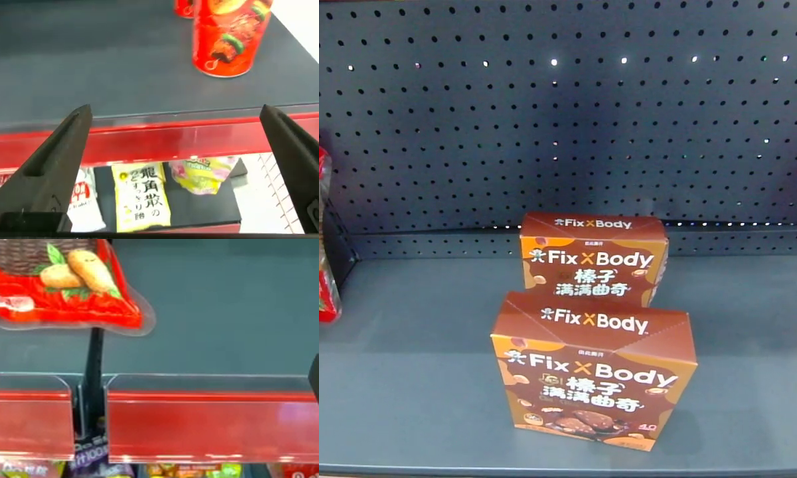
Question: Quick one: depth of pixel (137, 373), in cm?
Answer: Roughly 22.3 cm.

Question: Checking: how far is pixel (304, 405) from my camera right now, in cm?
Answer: Roughly 21.9 cm.

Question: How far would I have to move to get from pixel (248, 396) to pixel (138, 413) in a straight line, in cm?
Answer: Roughly 5.9 cm.

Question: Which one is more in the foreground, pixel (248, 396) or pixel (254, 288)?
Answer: Pixel (248, 396).

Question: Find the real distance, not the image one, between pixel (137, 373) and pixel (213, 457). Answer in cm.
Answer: Roughly 6.4 cm.

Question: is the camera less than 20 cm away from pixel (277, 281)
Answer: No.

